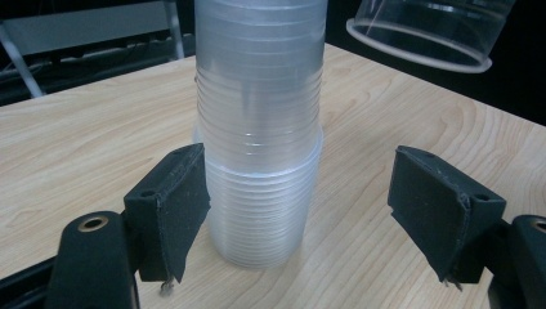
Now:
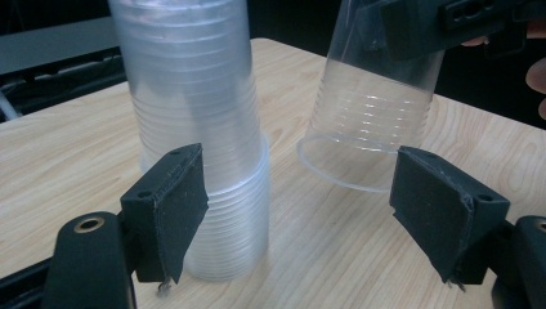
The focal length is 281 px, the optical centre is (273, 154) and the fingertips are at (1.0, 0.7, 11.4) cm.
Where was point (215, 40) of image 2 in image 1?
[294, 25]
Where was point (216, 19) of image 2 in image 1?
[298, 6]
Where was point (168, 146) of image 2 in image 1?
[223, 125]
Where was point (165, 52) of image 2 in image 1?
[241, 34]
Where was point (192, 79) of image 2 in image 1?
[262, 63]
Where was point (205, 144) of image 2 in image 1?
[262, 124]
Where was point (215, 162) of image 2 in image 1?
[272, 143]
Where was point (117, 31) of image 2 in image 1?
[197, 10]
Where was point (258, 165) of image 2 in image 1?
[310, 154]
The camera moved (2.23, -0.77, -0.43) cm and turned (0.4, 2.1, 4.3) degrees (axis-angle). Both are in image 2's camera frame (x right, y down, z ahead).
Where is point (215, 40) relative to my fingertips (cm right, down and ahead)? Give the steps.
Match in image 1: (294, 25)
Lens distortion: small
Without the rotation = (294, 25) rotated by (-0.4, -2.1, -4.3) degrees = (274, 27)
Parallax in x = 274 - 215 = 59 px
Pixels from centre = 274 - 273 = 1 px
Depth = (focal length × move right - pixels from centre × move ahead) / parallax = (281 × 2.23 - 1 × (-0.43)) / 59 = (626.63 - (-0.43)) / 59 = 627.06 / 59 = 10.6 cm
Right of the camera = (x - centre x) × depth / focal length = (215 - 273) × 10.6 / 281 = -2.2 cm
Down from the camera = (y - centre y) × depth / focal length = (40 - 154) × 10.6 / 281 = -4.3 cm
From the fingertips = (right, down, depth) - fingertips = (-2.2, -4.3, 10.6) - (1.0, 0.7, 11.4) = (-3.2, -5.0, -0.8) cm
Between the fingers? no
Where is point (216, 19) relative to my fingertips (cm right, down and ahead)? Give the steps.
Match in image 1: (298, 6)
Lens distortion: small
Without the rotation = (298, 6) rotated by (-0.4, -2.1, -4.3) degrees = (277, 8)
Parallax in x = 277 - 216 = 61 px
Pixels from centre = 277 - 273 = 4 px
Depth = (focal length × move right - pixels from centre × move ahead) / parallax = (281 × 2.23 - 4 × (-0.43)) / 61 = (626.63 - (-1.72)) / 61 = 628.35 / 61 = 10.3 cm
Right of the camera = (x - centre x) × depth / focal length = (216 - 273) × 10.3 / 281 = -2.1 cm
Down from the camera = (y - centre y) × depth / focal length = (19 - 154) × 10.3 / 281 = -4.9 cm
From the fingertips = (right, down, depth) - fingertips = (-2.1, -4.9, 10.3) - (1.0, 0.7, 11.4) = (-3.1, -5.6, -1.1) cm
Between the fingers? no
